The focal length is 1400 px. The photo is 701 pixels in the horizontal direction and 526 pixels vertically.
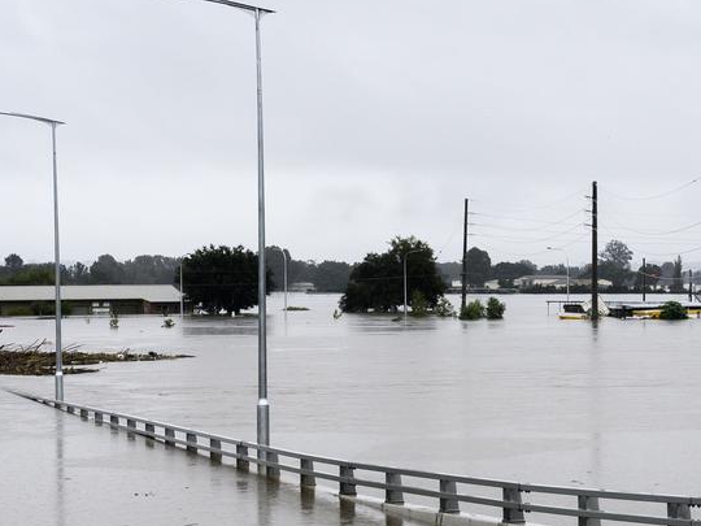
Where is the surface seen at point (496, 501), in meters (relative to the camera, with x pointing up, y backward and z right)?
(-3.50, -20.52, 2.15)

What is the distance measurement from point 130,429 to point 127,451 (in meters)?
4.59

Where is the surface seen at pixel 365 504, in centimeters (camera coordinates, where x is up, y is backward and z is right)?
(-420, -2450, 27)

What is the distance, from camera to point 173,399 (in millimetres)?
58024

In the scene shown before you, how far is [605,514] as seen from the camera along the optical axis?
58.2ft

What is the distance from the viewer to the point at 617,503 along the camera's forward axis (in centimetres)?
2633

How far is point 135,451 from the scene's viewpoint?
34718 millimetres

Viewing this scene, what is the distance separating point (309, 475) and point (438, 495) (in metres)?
5.14

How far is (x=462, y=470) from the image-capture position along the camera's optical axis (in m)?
32.1

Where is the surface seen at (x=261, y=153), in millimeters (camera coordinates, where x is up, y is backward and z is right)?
(2466, -31763, -1999)

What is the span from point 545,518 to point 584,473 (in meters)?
5.70

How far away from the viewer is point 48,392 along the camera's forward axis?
201ft

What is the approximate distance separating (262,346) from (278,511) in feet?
20.6

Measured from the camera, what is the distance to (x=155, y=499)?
25673 mm

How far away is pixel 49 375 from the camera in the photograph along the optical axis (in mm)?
73852

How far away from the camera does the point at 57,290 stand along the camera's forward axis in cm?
5268
